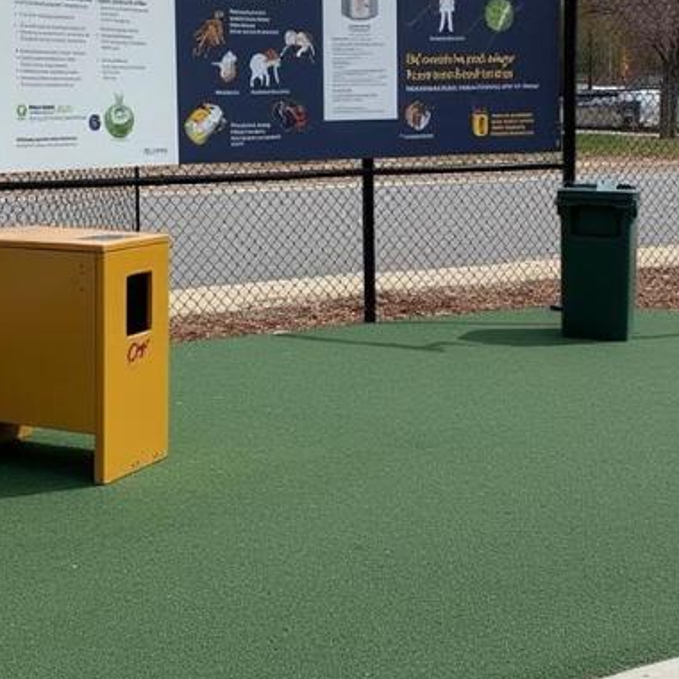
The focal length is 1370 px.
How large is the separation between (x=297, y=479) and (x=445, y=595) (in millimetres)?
1313

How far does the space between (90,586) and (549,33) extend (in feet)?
19.7

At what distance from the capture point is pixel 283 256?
44.3 feet

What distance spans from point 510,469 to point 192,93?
131 inches

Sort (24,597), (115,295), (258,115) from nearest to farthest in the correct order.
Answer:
1. (24,597)
2. (115,295)
3. (258,115)

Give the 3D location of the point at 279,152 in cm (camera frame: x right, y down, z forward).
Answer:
(-36, -113, 825)

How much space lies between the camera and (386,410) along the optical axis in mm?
6606

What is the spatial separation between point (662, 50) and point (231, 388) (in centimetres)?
1344

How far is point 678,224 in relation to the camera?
56.3 feet

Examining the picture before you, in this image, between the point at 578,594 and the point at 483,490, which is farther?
the point at 483,490

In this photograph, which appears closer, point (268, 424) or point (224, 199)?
point (268, 424)

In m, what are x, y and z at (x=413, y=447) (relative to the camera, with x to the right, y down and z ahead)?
(0.32, 0.46, 5.93)

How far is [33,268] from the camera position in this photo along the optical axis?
17.3 ft

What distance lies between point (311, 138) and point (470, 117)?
1.19 meters

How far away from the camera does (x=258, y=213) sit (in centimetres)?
1734

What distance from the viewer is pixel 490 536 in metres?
4.78

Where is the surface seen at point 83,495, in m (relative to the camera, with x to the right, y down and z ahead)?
(-0.97, 0.59, 5.23)

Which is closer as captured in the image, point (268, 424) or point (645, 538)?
point (645, 538)

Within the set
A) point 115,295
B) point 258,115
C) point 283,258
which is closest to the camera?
point 115,295

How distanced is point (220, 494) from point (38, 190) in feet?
9.64

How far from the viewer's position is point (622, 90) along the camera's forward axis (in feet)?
76.2

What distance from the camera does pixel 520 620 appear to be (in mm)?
4057

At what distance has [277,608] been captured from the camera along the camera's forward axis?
4.15 meters
